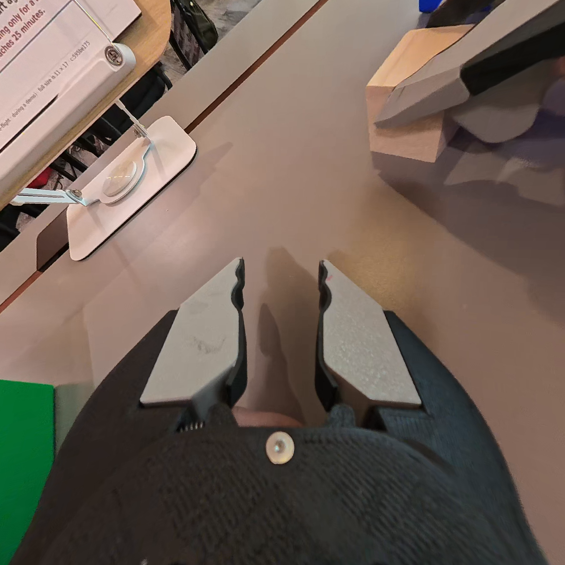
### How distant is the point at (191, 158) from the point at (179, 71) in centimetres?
329.3

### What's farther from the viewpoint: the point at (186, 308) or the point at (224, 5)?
point at (224, 5)

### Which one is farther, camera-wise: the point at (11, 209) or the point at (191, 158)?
point at (11, 209)

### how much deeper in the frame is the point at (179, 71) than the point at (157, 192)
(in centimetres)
228.4

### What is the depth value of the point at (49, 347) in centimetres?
26.6

